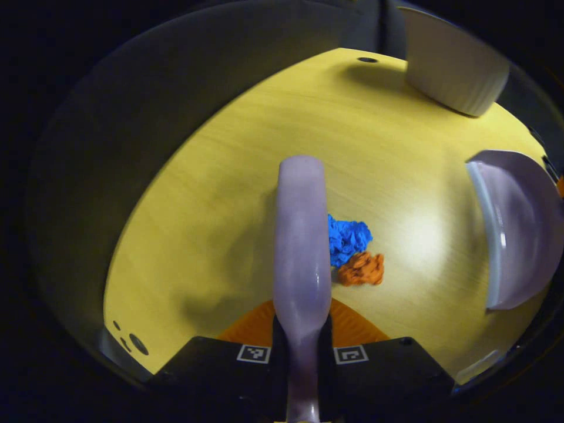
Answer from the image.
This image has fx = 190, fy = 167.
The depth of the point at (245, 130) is 8.7 inches.
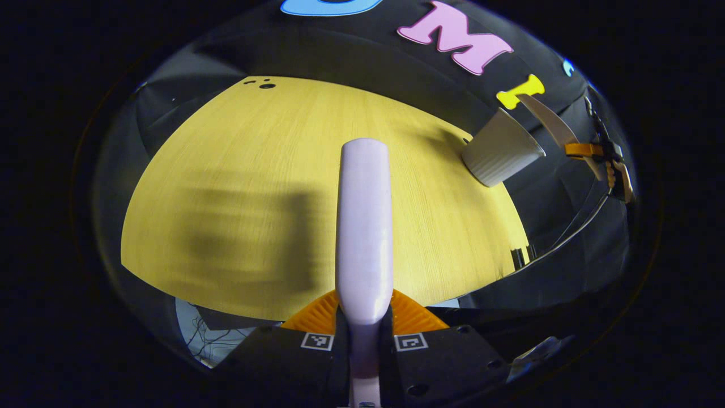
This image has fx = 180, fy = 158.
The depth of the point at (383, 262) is 4.2 inches.
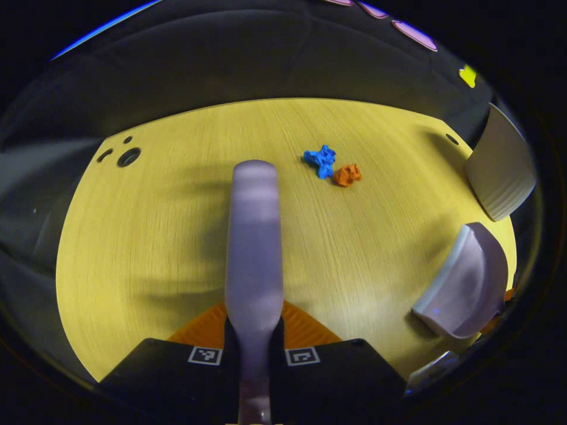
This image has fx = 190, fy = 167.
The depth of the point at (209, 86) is 10.7 inches.
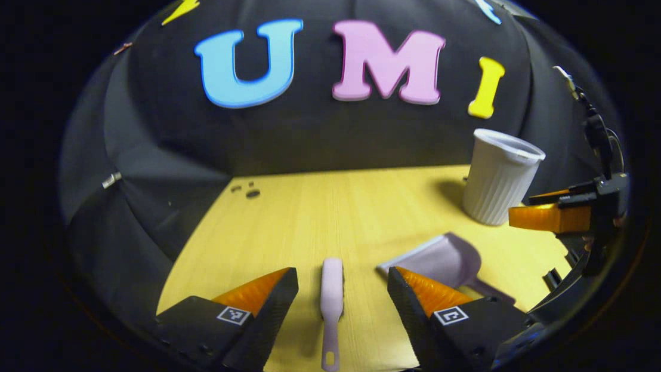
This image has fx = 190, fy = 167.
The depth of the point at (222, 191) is 27.8 inches.
